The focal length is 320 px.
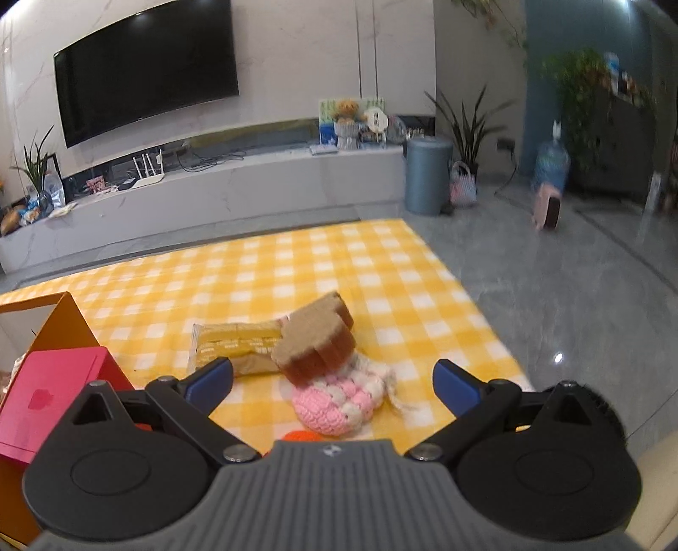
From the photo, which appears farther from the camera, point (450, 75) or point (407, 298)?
point (450, 75)

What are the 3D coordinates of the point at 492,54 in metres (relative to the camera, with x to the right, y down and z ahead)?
(1.068, -1.558, 1.521)

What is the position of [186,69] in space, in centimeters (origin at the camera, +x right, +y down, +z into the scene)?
(-81.0, -117.6, 129.4)

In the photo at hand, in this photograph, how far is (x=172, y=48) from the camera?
119.7cm

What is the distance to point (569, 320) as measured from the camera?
0.90 m

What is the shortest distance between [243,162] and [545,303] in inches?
63.88

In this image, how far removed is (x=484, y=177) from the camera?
2.07 m

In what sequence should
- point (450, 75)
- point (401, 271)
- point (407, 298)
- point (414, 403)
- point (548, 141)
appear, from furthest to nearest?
point (548, 141), point (450, 75), point (401, 271), point (407, 298), point (414, 403)

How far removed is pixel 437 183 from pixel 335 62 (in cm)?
92.2

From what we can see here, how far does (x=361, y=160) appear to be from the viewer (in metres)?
1.63

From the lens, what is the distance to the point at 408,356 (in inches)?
13.32

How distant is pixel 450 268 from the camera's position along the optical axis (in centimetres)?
119.8

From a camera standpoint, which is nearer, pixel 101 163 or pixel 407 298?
pixel 407 298

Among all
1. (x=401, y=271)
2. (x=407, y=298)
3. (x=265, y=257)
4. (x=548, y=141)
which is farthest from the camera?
(x=548, y=141)

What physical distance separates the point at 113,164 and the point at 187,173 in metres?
0.64

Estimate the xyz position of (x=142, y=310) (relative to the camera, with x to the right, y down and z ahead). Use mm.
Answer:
(-297, 38, 426)

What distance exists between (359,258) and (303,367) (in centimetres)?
27.3

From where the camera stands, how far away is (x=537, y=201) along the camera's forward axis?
1.48 meters

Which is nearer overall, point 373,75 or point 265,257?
point 265,257

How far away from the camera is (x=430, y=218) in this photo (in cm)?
160.1

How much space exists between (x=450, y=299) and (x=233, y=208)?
1519 mm

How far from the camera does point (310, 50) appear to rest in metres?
1.44

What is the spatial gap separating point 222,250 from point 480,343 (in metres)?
0.46
